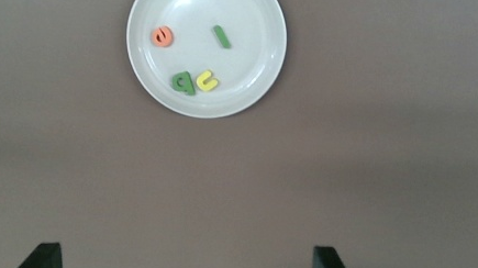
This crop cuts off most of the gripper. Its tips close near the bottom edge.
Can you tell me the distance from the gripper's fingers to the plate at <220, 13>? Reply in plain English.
The plate at <220, 13> lies roughly 413 millimeters from the fingertips.
